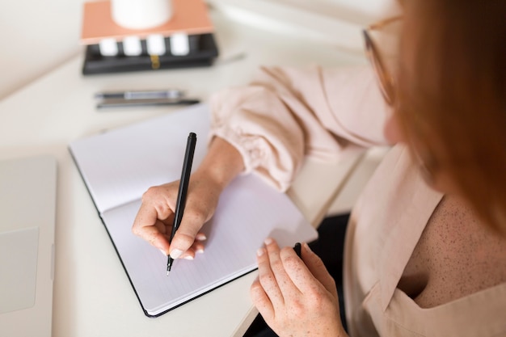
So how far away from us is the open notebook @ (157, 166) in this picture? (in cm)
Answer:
88.2 centimetres
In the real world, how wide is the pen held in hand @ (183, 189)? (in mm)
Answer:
8 millimetres
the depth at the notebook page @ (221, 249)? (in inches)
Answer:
31.9 inches
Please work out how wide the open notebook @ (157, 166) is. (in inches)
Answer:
9.4 inches
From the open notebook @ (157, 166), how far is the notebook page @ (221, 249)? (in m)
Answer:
0.137 metres
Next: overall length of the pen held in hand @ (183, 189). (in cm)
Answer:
15.1 centimetres
